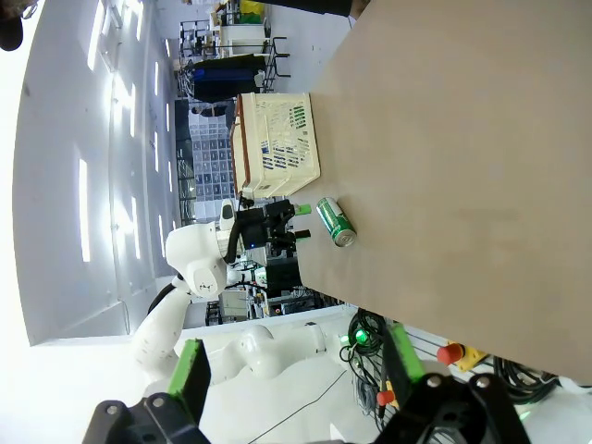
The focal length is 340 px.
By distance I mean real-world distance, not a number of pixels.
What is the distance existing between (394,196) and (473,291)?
0.227 meters

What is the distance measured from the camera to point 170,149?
5.287 m

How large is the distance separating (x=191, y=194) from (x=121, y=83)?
2.101 meters

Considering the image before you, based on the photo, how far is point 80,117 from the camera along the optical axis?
281.8cm

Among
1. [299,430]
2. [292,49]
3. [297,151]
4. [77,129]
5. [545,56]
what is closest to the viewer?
[545,56]

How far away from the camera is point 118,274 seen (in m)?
3.454

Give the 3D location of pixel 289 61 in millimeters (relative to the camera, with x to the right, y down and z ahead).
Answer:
(-59, -2058, 3778)

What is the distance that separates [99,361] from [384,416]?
160.6cm

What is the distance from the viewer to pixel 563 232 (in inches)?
9.87

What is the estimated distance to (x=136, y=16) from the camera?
4.479 metres

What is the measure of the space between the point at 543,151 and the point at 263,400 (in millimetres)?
1870

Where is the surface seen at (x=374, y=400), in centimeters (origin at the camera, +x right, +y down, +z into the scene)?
(25.6, 55.0, 95.2)

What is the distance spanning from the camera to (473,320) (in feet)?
1.294

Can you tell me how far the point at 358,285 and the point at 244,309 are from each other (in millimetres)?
3049

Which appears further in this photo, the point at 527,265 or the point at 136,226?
the point at 136,226

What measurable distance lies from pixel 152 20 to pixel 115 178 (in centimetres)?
360.5

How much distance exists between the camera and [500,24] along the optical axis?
27.0 centimetres

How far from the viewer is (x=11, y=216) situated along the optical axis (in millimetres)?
1633

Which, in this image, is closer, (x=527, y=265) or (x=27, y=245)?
(x=527, y=265)

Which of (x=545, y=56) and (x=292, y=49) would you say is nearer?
(x=545, y=56)

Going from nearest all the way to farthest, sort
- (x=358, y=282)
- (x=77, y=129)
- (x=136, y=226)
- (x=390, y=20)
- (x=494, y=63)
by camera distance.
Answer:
(x=494, y=63) < (x=390, y=20) < (x=358, y=282) < (x=77, y=129) < (x=136, y=226)

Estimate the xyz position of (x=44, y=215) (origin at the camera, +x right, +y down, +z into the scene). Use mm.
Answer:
(-1926, -98, 2092)

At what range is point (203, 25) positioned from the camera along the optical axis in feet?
17.574
